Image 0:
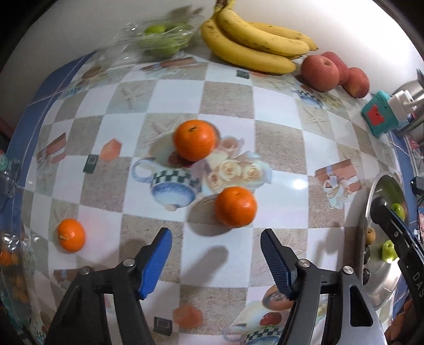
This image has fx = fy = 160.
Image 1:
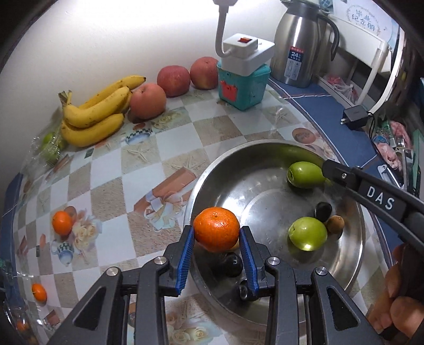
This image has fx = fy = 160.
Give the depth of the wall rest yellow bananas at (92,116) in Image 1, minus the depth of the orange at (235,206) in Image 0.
9.5 cm
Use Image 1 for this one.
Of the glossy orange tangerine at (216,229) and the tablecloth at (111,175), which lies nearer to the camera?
The glossy orange tangerine
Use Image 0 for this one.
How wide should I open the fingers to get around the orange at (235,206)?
3.6 cm
